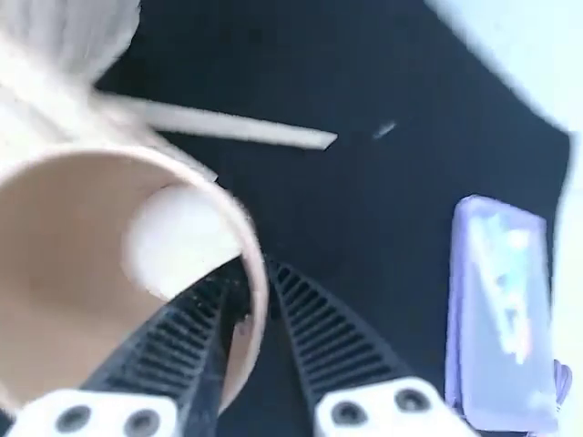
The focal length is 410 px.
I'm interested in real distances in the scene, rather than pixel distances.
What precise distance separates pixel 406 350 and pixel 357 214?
0.377ft

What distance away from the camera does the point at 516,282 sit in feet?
1.293

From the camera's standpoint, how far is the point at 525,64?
47.6 centimetres

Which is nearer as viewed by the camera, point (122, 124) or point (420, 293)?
point (122, 124)

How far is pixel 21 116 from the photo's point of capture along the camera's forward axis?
21.8 centimetres

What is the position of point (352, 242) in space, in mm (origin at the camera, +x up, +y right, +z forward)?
(-23, 51, 320)

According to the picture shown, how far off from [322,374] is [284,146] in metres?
0.229

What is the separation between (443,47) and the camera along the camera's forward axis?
1.330ft

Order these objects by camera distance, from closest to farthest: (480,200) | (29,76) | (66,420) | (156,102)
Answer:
1. (66,420)
2. (29,76)
3. (156,102)
4. (480,200)

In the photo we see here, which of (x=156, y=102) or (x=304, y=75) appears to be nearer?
(x=156, y=102)

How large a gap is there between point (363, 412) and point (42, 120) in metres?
0.223

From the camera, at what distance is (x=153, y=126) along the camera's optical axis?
0.256 m

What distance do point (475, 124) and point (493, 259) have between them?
5.30 inches

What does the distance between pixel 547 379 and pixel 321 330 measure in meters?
0.398

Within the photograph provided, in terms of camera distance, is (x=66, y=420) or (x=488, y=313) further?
(x=488, y=313)

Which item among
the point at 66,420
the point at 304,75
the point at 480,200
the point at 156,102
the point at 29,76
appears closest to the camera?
the point at 66,420

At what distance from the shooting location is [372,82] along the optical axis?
0.352 metres

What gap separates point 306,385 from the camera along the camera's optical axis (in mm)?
87

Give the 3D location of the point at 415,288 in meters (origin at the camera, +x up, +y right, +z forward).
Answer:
(-0.063, 0.108, 0.345)

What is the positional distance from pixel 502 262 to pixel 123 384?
1.264 feet

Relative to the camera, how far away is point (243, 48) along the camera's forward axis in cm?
29.5

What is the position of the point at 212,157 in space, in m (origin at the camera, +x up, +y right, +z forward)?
(0.037, -0.049, 0.273)

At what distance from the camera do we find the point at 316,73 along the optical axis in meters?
0.325
